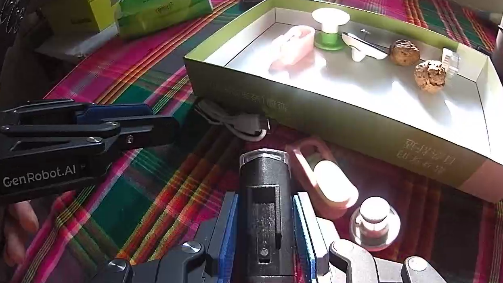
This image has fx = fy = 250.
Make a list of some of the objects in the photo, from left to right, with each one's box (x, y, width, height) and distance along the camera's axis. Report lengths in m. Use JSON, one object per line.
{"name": "white USB cable", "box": [195, 99, 74, 43], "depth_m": 0.157}
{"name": "pink plastic clip", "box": [272, 25, 43, 41], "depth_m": 0.201}
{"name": "pink plastic clip", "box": [285, 137, 73, 83], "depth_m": 0.111}
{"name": "white round knob", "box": [350, 197, 50, 54], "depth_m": 0.100}

